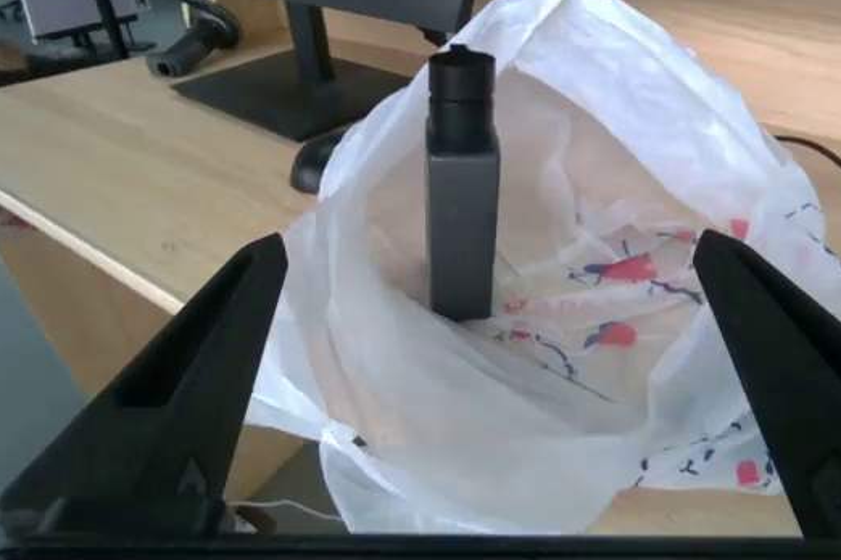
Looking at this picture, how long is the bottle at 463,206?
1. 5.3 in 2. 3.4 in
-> 1. 5.3 in
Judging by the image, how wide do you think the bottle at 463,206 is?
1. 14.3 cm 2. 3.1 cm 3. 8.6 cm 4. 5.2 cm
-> 2. 3.1 cm
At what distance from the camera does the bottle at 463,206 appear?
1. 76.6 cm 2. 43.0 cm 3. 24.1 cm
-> 3. 24.1 cm
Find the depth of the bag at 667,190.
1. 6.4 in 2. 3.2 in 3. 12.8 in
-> 3. 12.8 in
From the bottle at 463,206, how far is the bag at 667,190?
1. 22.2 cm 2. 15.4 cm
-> 2. 15.4 cm
